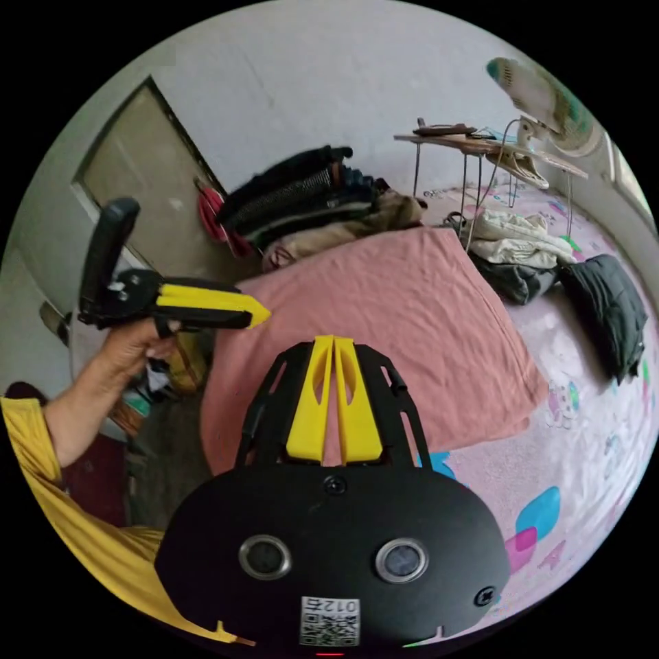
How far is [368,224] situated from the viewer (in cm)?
57.3

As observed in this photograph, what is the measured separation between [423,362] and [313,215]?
1.921ft

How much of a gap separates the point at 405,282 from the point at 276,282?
0.209 m

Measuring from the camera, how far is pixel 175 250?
35.00 inches

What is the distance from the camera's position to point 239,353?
0.865 feet

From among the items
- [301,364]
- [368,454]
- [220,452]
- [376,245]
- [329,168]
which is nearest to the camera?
[368,454]

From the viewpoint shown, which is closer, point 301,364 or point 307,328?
point 301,364

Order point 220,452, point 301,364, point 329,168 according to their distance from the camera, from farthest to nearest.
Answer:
point 329,168, point 220,452, point 301,364

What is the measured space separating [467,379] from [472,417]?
0.149ft

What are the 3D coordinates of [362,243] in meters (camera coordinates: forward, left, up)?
(0.321, -0.060, 0.168)

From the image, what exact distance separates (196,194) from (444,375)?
4.297ft

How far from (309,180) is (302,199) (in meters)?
0.067

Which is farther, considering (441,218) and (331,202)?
(441,218)

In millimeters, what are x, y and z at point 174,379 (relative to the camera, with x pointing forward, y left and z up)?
(1144, 1169, -329)

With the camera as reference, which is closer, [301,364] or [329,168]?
[301,364]

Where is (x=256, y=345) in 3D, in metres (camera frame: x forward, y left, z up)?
(0.262, 0.105, -0.013)

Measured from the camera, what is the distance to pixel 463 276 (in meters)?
0.247

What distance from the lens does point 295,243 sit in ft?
2.002

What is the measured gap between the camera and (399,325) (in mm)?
233

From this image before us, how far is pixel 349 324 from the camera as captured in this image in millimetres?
248

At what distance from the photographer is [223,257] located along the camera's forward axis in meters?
1.052

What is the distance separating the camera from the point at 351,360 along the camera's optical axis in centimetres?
9.6

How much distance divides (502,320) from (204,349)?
1782 mm
